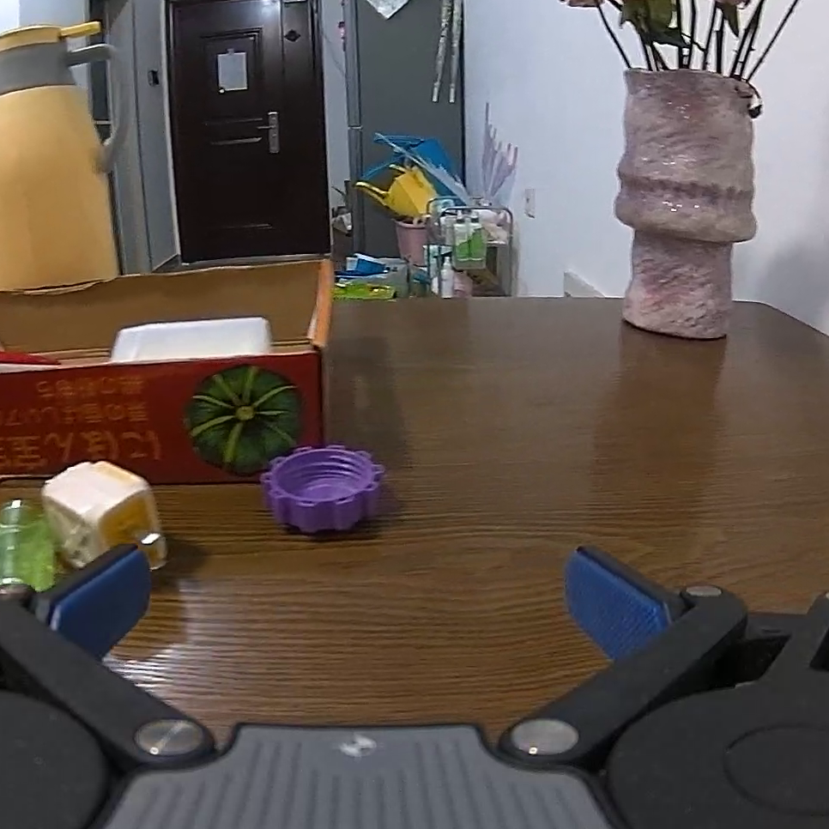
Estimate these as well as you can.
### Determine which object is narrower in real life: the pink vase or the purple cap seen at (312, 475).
The purple cap

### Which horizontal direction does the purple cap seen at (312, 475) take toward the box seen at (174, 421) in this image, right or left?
Left

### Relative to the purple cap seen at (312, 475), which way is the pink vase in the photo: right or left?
Right

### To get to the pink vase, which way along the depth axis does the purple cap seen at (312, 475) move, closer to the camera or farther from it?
Farther

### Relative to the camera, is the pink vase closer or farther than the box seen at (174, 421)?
Farther

